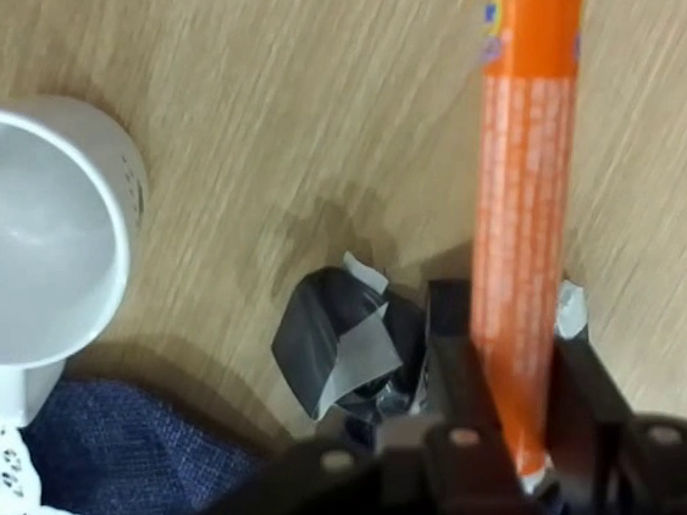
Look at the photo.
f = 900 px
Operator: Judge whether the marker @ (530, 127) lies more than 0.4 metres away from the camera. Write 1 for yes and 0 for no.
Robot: 0
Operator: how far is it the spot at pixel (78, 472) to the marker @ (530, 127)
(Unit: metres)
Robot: Around 0.331 metres, point to point.
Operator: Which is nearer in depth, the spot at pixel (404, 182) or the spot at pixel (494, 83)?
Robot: It's the spot at pixel (494, 83).
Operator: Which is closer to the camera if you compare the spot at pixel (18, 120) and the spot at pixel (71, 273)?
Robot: The spot at pixel (18, 120) is in front.
